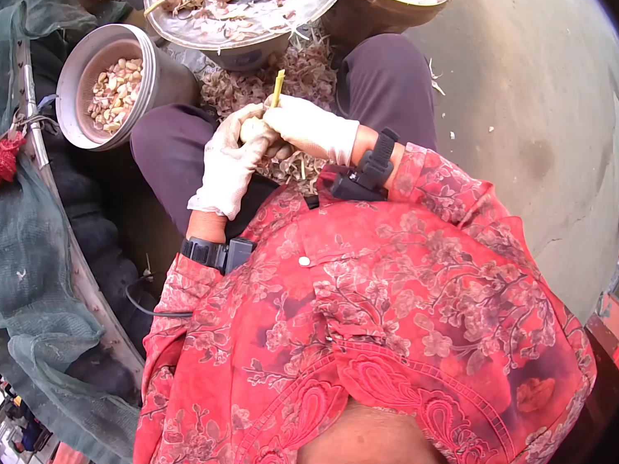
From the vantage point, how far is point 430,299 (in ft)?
0.611

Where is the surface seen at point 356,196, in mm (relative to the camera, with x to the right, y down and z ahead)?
(59, -44, 312)

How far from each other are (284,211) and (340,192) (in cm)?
8.6

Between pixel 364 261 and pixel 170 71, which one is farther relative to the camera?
pixel 170 71

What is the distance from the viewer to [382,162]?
10.13 inches

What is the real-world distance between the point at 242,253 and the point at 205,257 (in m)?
0.047

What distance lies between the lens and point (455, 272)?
17.7cm

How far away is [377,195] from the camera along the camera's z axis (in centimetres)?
30.8

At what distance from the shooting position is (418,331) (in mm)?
166

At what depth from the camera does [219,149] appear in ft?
0.916

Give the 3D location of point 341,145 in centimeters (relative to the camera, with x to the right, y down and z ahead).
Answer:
(3.6, -9.1, 25.9)

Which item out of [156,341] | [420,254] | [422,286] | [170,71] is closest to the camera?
[422,286]

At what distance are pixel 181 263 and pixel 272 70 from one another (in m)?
0.582

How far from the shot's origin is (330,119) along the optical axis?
0.265 metres

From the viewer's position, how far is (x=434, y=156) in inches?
10.17

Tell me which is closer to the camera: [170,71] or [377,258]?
[377,258]

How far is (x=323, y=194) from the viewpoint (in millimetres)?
361

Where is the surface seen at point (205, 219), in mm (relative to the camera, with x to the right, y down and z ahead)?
(-128, -15, 294)

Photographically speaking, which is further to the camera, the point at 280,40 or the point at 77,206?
the point at 280,40

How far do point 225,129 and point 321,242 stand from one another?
7.03 inches

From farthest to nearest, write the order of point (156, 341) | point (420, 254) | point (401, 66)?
1. point (401, 66)
2. point (156, 341)
3. point (420, 254)

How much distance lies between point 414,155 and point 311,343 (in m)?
0.216

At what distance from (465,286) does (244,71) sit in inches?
29.04
